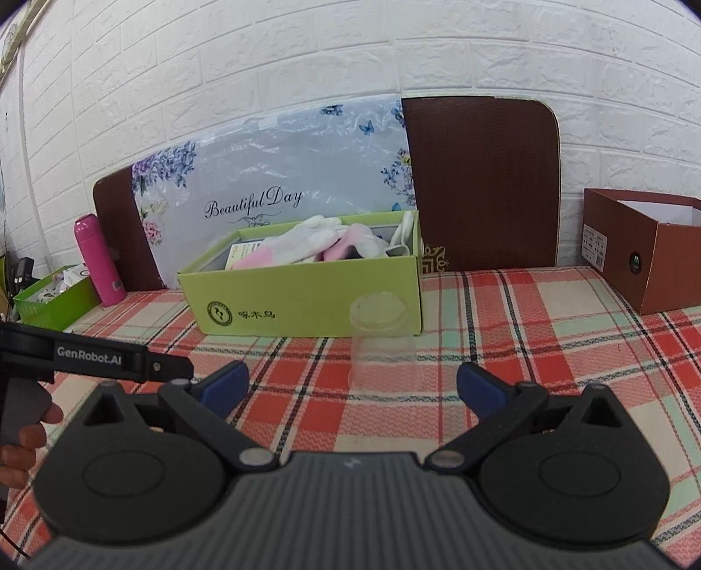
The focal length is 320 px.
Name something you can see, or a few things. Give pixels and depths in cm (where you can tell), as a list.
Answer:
- clear cup (381, 344)
- brown box (644, 259)
- pink bottle (99, 261): 52.5 cm

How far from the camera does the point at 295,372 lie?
0.31m

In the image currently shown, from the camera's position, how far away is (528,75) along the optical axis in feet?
1.10

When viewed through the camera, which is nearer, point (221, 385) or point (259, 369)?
point (221, 385)

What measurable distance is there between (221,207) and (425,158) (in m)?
0.32

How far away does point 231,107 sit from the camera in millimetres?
432

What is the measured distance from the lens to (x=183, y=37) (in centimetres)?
38.1

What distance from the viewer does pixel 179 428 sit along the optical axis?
7.0 centimetres

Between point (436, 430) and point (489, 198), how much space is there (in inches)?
12.35

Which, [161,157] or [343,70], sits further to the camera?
[161,157]

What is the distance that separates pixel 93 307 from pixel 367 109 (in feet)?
2.21

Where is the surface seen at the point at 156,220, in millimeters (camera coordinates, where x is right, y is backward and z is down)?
(-354, -511, -115)

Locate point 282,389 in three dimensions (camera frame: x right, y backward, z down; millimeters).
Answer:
(-64, -289, 99)

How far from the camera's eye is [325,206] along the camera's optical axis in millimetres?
452

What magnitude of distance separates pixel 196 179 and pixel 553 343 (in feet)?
1.77

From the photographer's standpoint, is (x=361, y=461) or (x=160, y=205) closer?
(x=361, y=461)

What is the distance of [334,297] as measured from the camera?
12.81 inches

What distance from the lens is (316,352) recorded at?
33.3 centimetres
